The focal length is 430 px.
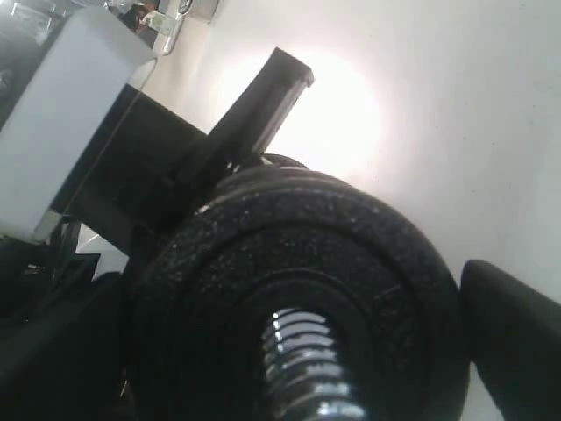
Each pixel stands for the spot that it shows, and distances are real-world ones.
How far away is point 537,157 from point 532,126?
0.016m

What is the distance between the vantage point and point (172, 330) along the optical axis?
8.6 cm

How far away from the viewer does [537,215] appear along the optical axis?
0.588ft

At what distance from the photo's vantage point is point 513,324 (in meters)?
0.090

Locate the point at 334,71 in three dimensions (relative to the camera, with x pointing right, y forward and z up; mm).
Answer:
(46, 363, 100)

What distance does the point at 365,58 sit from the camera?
1.081 feet

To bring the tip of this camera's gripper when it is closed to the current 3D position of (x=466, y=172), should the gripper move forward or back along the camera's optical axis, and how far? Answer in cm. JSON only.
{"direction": "forward", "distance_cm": 9.6}

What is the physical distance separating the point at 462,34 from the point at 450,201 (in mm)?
101

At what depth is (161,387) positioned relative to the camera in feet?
0.210

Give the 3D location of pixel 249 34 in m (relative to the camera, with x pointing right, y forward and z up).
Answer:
(-0.042, 0.607, 0.219)

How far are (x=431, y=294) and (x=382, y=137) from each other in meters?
0.195

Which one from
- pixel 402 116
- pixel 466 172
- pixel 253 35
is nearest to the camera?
pixel 466 172

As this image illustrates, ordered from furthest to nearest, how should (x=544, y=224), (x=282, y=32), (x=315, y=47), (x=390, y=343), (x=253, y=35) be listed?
(x=253, y=35), (x=282, y=32), (x=315, y=47), (x=544, y=224), (x=390, y=343)

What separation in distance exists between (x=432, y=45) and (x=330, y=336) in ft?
0.763

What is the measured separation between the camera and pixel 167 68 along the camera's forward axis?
108.1 cm

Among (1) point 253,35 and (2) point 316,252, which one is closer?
(2) point 316,252

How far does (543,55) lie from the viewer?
7.91 inches

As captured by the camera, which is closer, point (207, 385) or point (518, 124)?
point (207, 385)

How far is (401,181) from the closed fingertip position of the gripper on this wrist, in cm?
15.5

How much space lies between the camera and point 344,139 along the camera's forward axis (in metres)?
0.317

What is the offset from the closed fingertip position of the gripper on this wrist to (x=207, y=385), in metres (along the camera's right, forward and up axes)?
(-0.014, -0.031, -0.008)

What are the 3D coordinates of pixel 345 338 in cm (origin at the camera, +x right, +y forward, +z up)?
(1.4, 9.0, -3.0)

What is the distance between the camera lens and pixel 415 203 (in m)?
0.237

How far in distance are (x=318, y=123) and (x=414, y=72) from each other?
10.0 centimetres

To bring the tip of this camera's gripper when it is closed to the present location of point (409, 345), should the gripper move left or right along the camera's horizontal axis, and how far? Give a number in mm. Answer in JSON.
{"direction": "right", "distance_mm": 28}

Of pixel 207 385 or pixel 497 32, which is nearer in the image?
pixel 207 385

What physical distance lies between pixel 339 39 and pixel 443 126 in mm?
170
